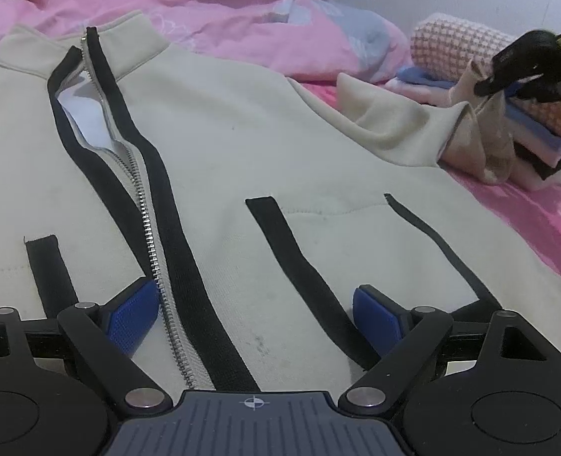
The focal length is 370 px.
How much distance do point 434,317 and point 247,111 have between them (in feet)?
0.798

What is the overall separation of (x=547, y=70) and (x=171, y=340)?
1.174ft

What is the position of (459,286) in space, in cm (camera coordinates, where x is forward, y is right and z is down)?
(19.0, 10.0, 3.4)

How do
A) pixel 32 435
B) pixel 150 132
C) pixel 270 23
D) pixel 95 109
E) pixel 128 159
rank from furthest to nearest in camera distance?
pixel 270 23, pixel 95 109, pixel 150 132, pixel 128 159, pixel 32 435

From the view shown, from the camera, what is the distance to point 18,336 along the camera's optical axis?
2.85 inches

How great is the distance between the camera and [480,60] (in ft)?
1.315

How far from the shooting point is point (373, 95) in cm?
35.5

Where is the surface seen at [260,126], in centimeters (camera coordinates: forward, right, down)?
(28.3, -1.5, -7.9)

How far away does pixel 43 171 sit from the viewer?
18.1cm

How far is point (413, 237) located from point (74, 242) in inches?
7.36

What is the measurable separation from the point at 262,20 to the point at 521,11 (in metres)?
1.226

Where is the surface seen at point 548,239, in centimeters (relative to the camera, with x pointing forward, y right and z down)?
(32.5, 28.6, 1.8)

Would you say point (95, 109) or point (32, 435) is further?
point (95, 109)

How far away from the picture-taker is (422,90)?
0.494 metres

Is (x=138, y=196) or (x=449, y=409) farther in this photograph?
(x=138, y=196)

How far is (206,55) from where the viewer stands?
0.399 metres

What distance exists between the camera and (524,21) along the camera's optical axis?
1047 millimetres

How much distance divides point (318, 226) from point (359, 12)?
0.628 metres

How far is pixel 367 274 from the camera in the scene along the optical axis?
0.608 ft

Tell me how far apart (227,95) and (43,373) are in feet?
0.931

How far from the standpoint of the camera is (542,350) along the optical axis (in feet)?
0.236

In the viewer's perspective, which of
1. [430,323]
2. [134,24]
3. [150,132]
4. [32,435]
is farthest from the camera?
[134,24]

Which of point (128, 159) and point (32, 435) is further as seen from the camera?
point (128, 159)
